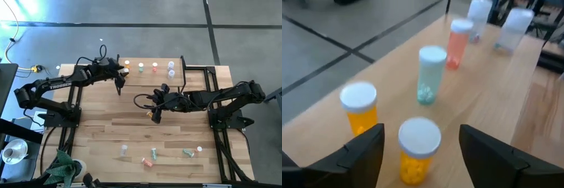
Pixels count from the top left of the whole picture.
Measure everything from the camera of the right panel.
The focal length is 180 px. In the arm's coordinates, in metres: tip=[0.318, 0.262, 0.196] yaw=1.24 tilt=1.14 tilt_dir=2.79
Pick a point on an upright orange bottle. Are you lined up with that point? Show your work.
Upright orange bottle: at (417, 149)
Where the gripper would land if lowered vertically: (425, 136)
Offset right in the picture ≈ -0.005 m
Offset up in the picture ≈ -0.009 m
Picture right, in the arm's axes = (cos(yaw), sin(yaw)) = (cos(1.24), sin(1.24)) = (0.325, 0.946)
Picture up, in the arm's axes = (-sin(yaw), cos(yaw)) = (-0.946, 0.325)
Move = offset right * picture right + offset up * picture up = -0.005 * (0.325, 0.946) + (-0.009) * (-0.946, 0.325) = (0.007, -0.008) m
New position = tip + move = (0.318, 0.262) + (0.007, -0.008) = (0.325, 0.254) m
Length of the move = sqrt(0.007^2 + (-0.008)^2) = 0.011 m
Lined up (within 0.02 m)? 0.011 < 0.02, so yes
